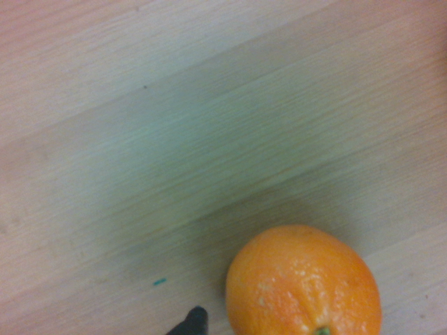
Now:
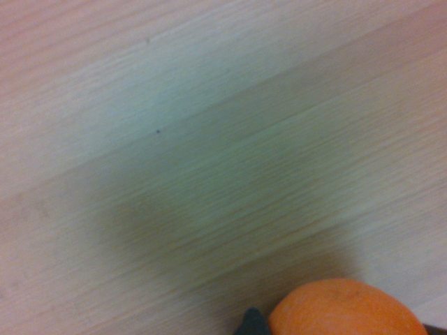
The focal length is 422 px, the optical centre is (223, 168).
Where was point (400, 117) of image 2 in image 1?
[355, 78]
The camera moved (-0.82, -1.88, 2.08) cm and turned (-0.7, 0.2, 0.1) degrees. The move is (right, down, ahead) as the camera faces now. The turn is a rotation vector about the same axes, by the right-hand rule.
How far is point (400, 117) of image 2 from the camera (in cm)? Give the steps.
In image 1: (355, 78)
Lens distortion: small
With the camera's turn undone = (355, 78) rotated by (0.7, -0.2, -0.1) degrees = (354, 72)
Disparity in x = 354 - 400 = -46 px
Pixels from centre = 354 - 223 = 131 px
Depth = (focal length · move right - pixels from centre · move ahead) / disparity = (422 · (-0.82) - 131 · 2.08) / (-46) = (-346.04 - 272.48) / (-46) = -618.52 / (-46) = 13.4 cm
